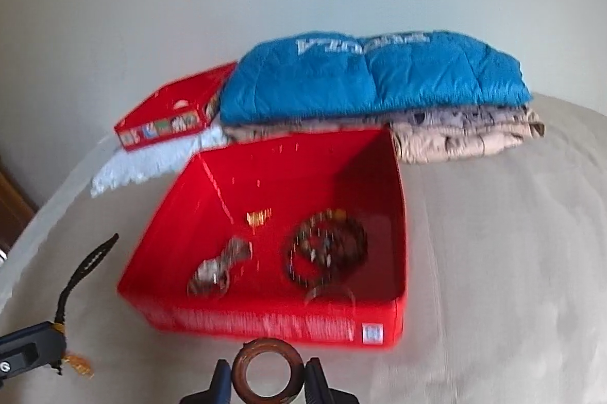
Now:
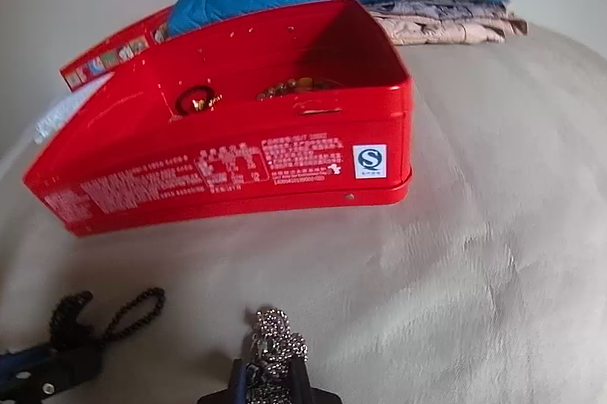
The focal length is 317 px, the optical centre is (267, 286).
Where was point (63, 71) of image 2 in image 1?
[117, 128]
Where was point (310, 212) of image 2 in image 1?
[331, 350]
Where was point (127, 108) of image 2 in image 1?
[189, 209]
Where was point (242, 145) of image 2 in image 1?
[293, 315]
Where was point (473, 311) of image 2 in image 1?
out of view
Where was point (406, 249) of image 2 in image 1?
[387, 385]
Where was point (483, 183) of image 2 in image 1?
[455, 332]
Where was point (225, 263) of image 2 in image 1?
[274, 380]
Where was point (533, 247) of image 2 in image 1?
[476, 386]
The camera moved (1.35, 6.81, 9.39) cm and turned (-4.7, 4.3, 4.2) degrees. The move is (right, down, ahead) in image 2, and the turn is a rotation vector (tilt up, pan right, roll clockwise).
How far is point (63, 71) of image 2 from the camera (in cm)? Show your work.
In image 1: (117, 128)
Lens distortion: too large to triangulate
Depth ≈ 41.4 cm
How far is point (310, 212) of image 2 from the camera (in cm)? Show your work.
In image 1: (331, 350)
Lens distortion: small
Corrected for the turn = (331, 350) rotated by (4.7, -4.3, -4.2) degrees = (309, 319)
Disparity in y = 319 − 212 = 107 px
Pixels from centre = 319 − 286 = 33 px
Depth = (focal length × move down − pixels from centre × move ahead) / disparity = (317 × 6.81 − 33 × 9.39) / 107 = (2158.77 − 309.87) / 107 = 1848.9 / 107 = 17.3 cm
